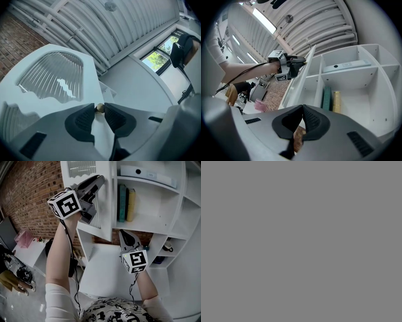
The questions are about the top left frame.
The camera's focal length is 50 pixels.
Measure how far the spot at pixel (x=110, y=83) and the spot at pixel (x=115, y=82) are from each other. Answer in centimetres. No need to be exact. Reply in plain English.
The vector from the spot at pixel (x=110, y=83) to the spot at pixel (x=115, y=82) has a length of 16cm.
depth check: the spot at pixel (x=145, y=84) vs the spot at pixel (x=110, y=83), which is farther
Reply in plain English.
Checking the spot at pixel (x=145, y=84) against the spot at pixel (x=110, y=83), the farther from the camera turns out to be the spot at pixel (x=110, y=83).
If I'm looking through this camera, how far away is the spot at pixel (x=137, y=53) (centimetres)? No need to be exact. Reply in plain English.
The spot at pixel (x=137, y=53) sits 130cm from the camera.
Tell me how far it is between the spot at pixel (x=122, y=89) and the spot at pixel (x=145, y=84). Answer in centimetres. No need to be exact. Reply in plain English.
Going straight from the spot at pixel (x=122, y=89) to the spot at pixel (x=145, y=84) covers 50cm.
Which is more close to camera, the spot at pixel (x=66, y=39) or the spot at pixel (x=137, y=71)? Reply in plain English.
Looking at the spot at pixel (x=66, y=39) and the spot at pixel (x=137, y=71), the camera sits closer to the spot at pixel (x=66, y=39).
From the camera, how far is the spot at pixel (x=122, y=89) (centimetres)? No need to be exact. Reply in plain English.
Looking through the camera, the spot at pixel (x=122, y=89) is about 108cm away.
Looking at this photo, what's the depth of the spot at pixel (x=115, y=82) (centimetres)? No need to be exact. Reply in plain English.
The spot at pixel (x=115, y=82) appears at a camera distance of 125cm.
